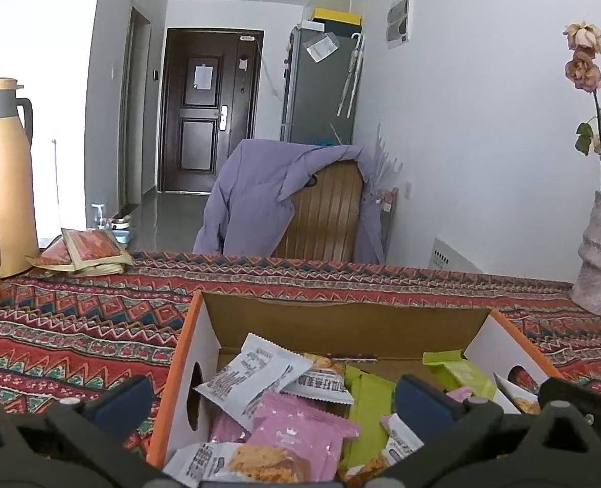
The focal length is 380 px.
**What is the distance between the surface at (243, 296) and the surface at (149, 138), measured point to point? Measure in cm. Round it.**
roughly 430 centimeters

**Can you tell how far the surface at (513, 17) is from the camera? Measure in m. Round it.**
1.03 meters from the camera.

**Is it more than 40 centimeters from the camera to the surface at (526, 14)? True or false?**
true

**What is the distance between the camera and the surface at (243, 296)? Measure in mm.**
Roughly 365 millimeters.

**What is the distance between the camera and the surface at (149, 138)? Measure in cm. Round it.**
It's 410 centimeters away.

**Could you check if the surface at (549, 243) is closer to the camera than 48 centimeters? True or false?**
false

